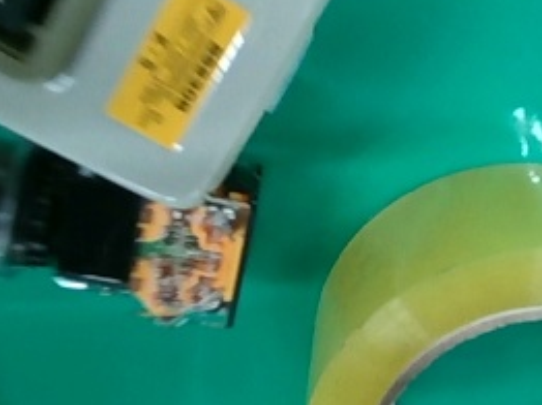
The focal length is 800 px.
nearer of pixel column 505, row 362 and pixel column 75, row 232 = pixel column 75, row 232
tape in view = Yes
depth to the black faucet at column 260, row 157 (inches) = Not in the image
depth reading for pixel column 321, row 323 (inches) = 7.9
